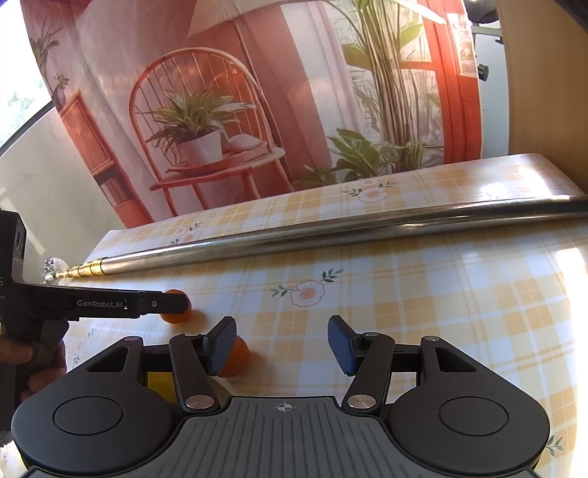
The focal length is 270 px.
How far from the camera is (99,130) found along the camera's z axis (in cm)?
67.5

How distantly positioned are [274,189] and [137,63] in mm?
533

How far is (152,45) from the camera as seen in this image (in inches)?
18.62

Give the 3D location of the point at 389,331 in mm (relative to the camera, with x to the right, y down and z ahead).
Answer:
(81, 56, 191)

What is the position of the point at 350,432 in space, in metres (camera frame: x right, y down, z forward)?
(0.014, 0.035, 0.046)

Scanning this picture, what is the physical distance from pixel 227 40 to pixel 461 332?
26.02 inches

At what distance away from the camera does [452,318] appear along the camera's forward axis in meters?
0.176

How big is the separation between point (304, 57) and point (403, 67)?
0.212 meters

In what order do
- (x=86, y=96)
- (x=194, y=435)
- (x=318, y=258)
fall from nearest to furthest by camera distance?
(x=194, y=435) < (x=318, y=258) < (x=86, y=96)

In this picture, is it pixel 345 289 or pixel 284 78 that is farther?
pixel 284 78

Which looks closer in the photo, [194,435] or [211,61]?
[194,435]

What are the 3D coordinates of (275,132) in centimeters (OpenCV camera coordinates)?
(-1.6, -30.3, 62.3)

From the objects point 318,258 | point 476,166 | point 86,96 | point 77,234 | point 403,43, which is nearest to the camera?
point 318,258

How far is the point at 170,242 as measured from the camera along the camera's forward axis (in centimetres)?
40.8

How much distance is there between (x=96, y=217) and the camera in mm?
1100

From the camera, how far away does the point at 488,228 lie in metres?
0.217

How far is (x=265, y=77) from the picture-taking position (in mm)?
522

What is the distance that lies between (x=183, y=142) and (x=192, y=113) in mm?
97

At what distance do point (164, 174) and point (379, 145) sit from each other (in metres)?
0.626

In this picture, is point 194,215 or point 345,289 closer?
point 345,289

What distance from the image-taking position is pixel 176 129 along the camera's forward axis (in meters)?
0.653

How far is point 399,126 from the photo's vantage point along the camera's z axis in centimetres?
52.6

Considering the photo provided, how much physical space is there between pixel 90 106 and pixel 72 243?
0.762 m
